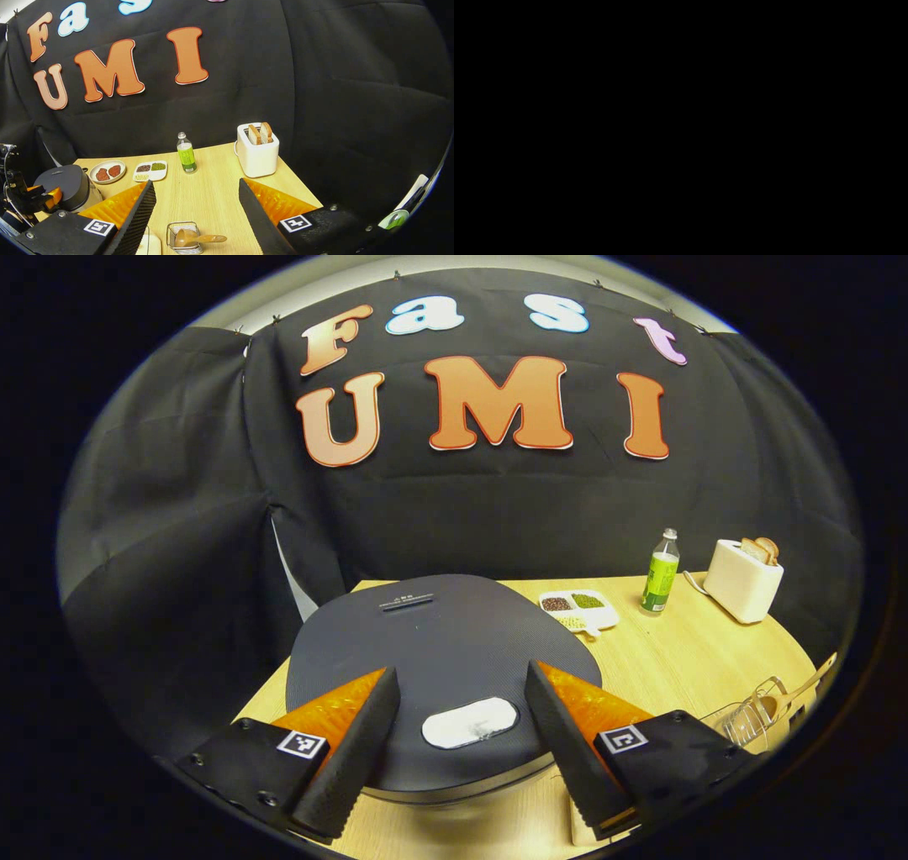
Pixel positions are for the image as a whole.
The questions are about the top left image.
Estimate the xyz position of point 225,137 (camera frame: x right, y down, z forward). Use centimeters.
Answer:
(-0.3, 6.5, 96.3)

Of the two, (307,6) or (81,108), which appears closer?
(307,6)

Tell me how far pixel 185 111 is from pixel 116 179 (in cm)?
51.7

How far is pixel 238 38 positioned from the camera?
28.92 inches

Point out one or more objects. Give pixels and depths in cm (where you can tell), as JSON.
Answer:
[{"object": "round plate", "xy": [107, 172], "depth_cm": 69.7}, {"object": "pale square board", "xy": [148, 249]}, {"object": "wire chopstick holder", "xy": [185, 239]}, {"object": "cooker", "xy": [69, 186], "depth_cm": 33.0}, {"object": "counter", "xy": [214, 188], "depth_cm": 61.1}]

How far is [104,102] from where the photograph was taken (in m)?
0.737

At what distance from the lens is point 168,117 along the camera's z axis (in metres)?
0.850

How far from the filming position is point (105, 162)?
2.515 ft

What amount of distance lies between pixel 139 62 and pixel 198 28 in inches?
13.41

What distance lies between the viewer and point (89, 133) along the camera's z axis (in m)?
0.796

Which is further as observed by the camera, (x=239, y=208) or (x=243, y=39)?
(x=243, y=39)

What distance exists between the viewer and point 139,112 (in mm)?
805

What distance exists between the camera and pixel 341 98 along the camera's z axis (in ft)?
2.123

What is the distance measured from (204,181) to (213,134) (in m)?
0.348

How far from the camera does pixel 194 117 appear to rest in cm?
87.6

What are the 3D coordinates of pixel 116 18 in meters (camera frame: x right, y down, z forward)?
(-0.515, -0.593, 0.554)

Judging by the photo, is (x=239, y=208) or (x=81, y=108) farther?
(x=81, y=108)

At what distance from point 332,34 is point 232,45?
488 mm
